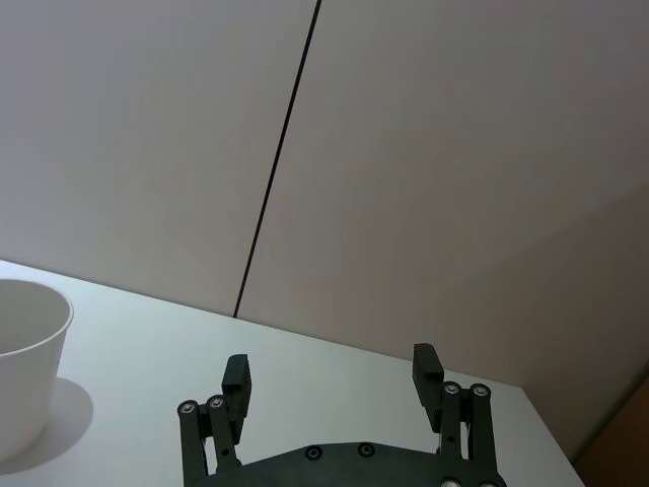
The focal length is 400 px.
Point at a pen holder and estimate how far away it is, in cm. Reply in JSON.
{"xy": [25, 370], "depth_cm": 25.0}
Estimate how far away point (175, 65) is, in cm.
38.9
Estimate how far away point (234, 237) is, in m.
0.462
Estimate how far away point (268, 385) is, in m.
0.432
